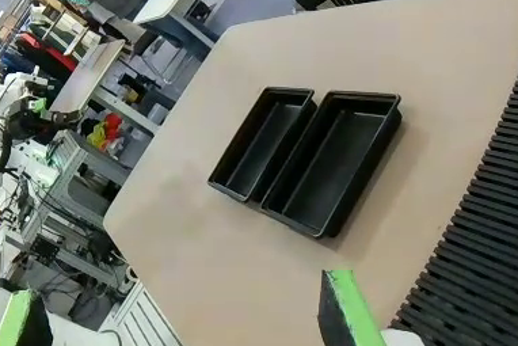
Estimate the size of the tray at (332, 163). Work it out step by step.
Actual span: about 19.2 cm
Edges: (293, 229), (372, 94)
Span in pixels = sqrt((372 - 293)^2 + (229 - 94)^2) = 156 px
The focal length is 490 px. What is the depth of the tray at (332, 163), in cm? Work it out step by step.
Depth = focal length * actual span / span in pixels = 490 * 19.2 / 156 = 60.3 cm
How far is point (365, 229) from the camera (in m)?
0.507
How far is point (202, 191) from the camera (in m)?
0.851
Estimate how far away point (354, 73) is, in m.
0.680
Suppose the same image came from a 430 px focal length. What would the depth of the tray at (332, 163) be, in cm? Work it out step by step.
Depth = focal length * actual span / span in pixels = 430 * 19.2 / 156 = 52.9 cm
